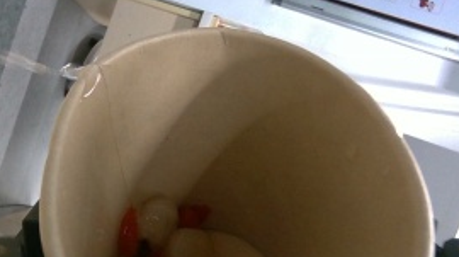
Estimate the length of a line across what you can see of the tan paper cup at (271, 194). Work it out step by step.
Real span ≈ 7.5 cm
Edge pixels: (43, 194), (425, 194)
Span in pixels = 425 − 43 = 382 px
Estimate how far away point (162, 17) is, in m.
1.467
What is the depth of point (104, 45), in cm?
152.5
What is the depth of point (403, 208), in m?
0.076
